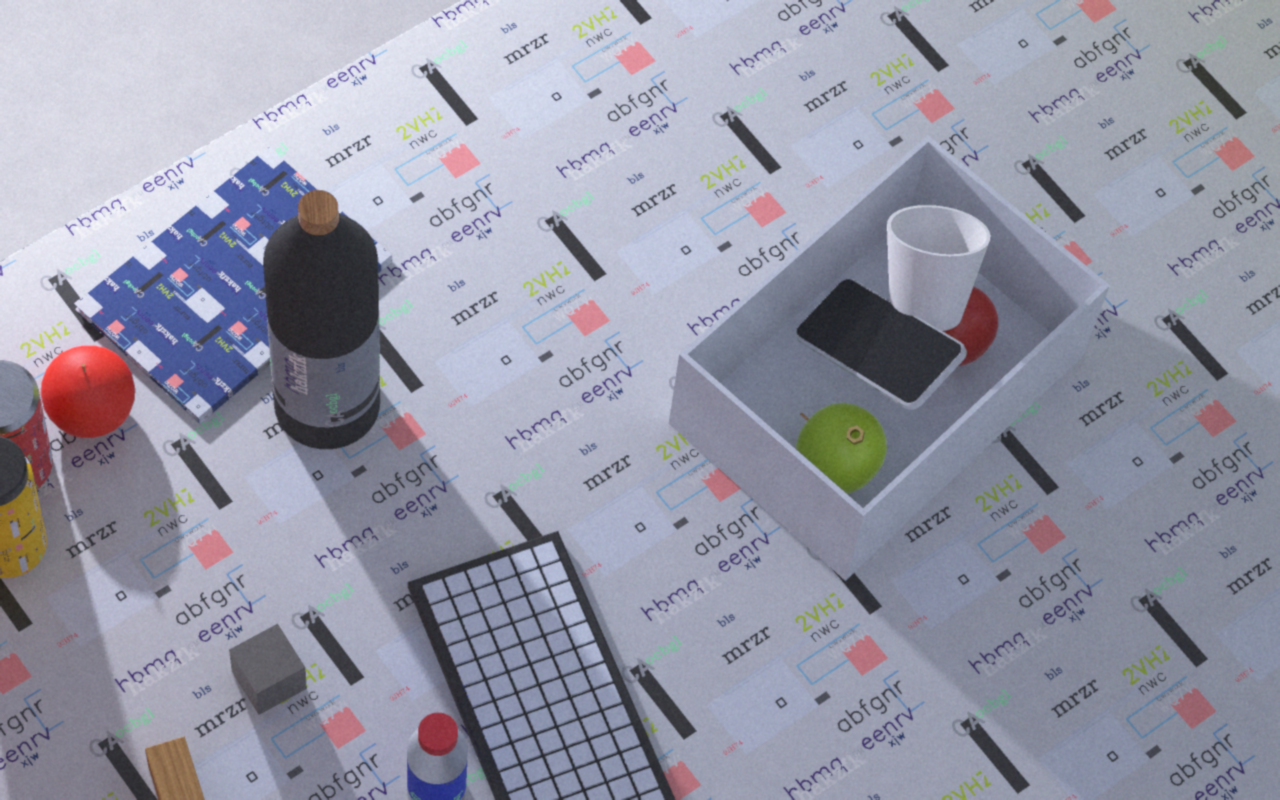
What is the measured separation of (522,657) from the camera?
8.540 feet

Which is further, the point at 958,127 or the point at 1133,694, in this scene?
the point at 958,127

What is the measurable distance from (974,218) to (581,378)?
1.157 ft

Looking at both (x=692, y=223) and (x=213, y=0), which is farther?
(x=213, y=0)

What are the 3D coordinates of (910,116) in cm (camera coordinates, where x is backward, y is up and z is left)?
(-288.6, 24.9, -23.8)

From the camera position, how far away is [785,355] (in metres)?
2.76

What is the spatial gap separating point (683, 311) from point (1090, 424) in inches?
13.97

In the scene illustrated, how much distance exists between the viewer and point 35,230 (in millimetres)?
3717

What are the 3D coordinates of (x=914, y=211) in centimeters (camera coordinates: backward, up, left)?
(-268.9, 15.4, -22.5)

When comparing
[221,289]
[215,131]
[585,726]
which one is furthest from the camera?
[215,131]

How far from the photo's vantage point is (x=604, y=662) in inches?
102.70

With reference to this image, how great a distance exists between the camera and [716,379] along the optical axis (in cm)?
273.0

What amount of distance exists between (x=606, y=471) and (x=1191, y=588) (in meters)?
0.49

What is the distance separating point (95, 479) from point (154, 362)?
0.369 feet

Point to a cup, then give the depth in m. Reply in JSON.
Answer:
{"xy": [934, 262], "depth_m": 2.628}

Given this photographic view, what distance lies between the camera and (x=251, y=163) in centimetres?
280.9

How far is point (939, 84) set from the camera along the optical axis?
2904 millimetres

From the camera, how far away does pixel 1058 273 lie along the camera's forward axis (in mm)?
2716
